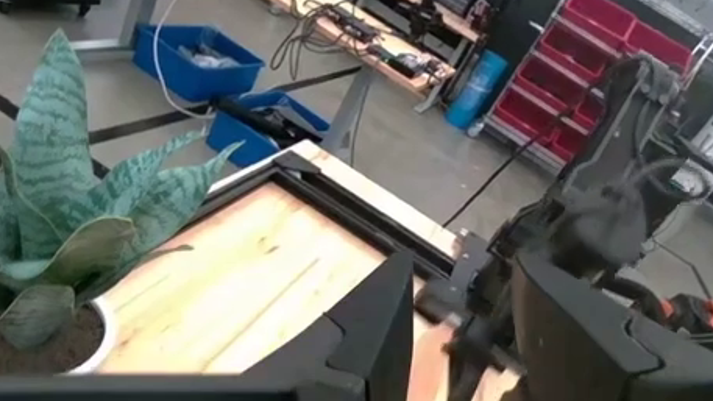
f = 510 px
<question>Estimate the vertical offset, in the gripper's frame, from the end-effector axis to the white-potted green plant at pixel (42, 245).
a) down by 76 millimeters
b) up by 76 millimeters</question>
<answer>a</answer>
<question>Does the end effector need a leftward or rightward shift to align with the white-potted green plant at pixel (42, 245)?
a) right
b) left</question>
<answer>b</answer>
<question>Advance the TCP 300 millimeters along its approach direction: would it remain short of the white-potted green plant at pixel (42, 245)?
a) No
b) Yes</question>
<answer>a</answer>
